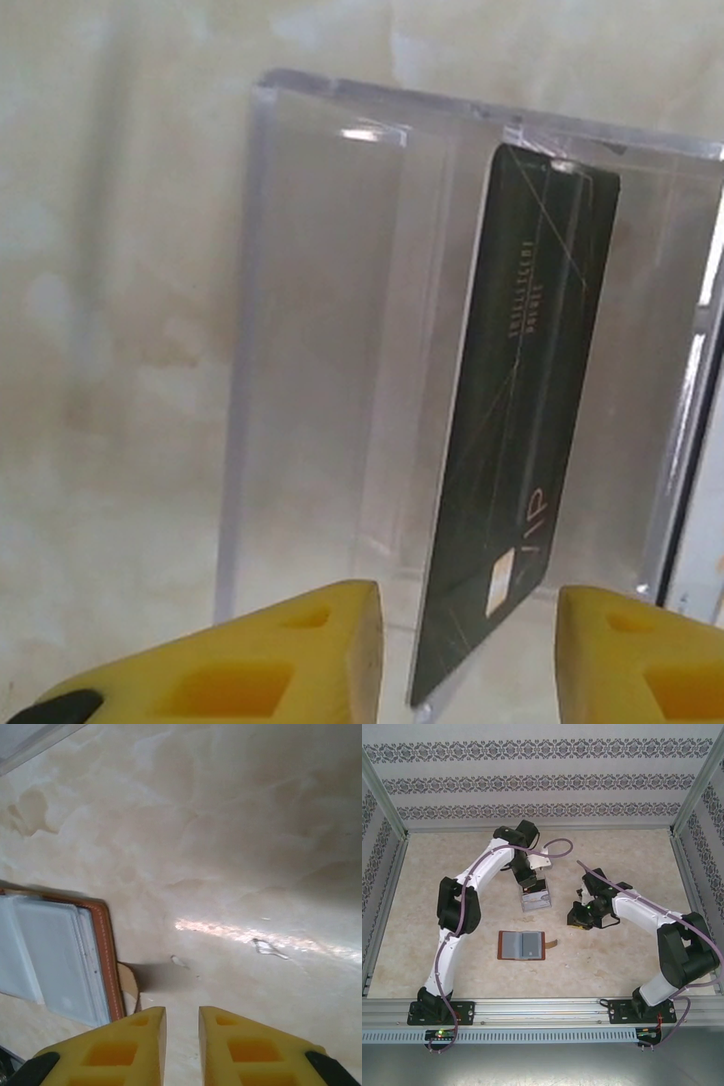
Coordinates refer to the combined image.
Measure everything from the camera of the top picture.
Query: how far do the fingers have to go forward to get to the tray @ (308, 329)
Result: That'd be 8.0 cm.
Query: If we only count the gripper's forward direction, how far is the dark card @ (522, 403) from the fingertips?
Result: Close to 3.3 cm.
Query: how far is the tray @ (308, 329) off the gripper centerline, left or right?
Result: Something like 3.6 cm to the left.
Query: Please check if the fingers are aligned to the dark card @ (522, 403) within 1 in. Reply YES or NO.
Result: YES.
